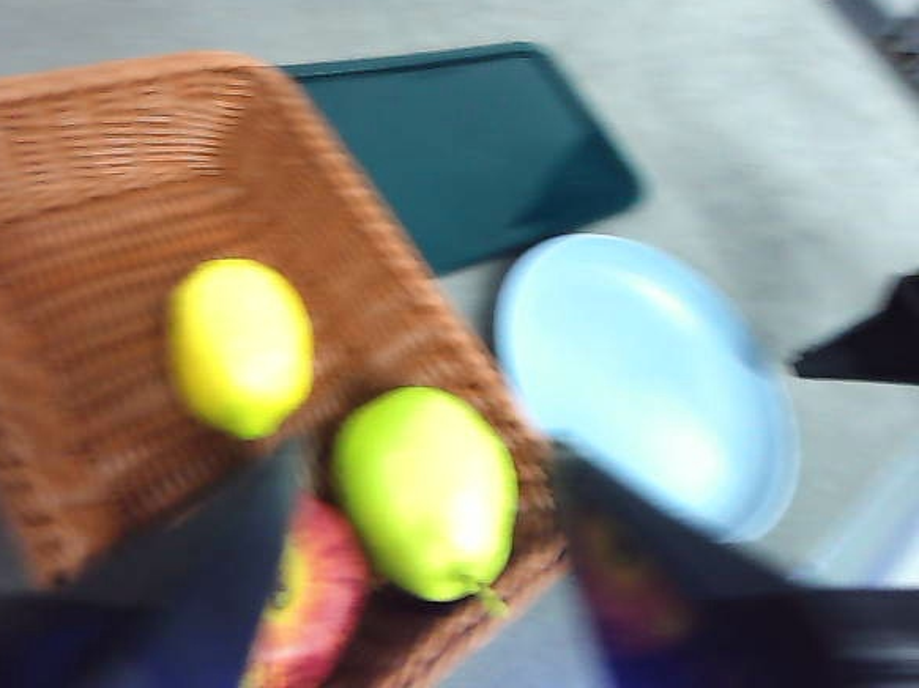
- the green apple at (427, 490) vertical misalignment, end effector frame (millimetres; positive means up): -86
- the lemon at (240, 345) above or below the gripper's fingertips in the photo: above
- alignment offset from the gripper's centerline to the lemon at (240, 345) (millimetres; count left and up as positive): 75, -43
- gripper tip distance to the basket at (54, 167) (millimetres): 283
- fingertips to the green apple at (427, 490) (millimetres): 143
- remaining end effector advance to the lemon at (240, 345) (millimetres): 151
